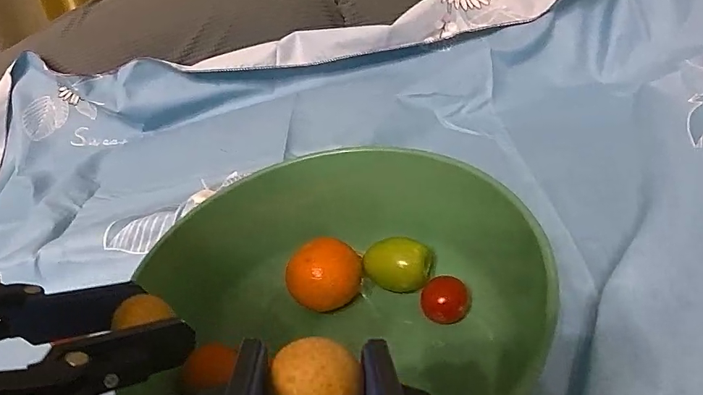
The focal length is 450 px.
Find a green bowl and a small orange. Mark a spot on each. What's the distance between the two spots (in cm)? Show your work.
Green bowl: pixel (216, 267), depth ≈ 27.2 cm
Small orange: pixel (325, 270), depth ≈ 25.4 cm
Difference in the image plane ≈ 6.7 cm
Depth difference = 27.2 − 25.4 = 1.8 cm
Distance = √(difference in the image plane² + depth difference²) = √(6.7² + 1.8²) = 6.9 cm
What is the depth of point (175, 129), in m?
0.55
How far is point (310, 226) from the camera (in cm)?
28.7
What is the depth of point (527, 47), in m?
0.42
